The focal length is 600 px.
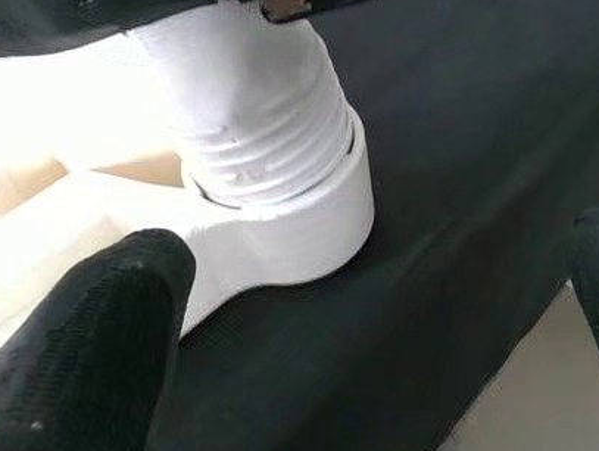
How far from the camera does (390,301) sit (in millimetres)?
199

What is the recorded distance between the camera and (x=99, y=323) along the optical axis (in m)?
0.074

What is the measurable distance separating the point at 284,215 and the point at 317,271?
2.9 cm

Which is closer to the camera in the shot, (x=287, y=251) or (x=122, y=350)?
(x=122, y=350)

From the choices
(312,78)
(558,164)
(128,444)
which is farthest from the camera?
(558,164)

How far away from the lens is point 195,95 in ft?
0.528

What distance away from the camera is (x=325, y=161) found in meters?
0.183

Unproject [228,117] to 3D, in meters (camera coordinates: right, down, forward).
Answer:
(-0.019, -0.030, 0.166)

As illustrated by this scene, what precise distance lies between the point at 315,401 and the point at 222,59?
10.3 centimetres

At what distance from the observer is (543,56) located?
0.869ft

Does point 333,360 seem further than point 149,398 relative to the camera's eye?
Yes

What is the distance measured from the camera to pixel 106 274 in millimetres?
81

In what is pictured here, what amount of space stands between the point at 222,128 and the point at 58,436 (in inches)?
4.57

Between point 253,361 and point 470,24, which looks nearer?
point 253,361

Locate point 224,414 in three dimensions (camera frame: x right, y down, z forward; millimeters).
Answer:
(-22, 56, 184)

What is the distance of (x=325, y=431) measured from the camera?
7.02 inches

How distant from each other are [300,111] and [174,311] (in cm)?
9.5

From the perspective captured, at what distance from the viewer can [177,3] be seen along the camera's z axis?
0.346 feet

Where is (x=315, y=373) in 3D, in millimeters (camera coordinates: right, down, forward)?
(5, 45, 188)

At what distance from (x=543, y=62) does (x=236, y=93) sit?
0.169 meters

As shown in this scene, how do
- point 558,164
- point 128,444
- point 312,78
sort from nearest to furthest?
point 128,444 → point 312,78 → point 558,164

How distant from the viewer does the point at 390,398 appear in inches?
7.38
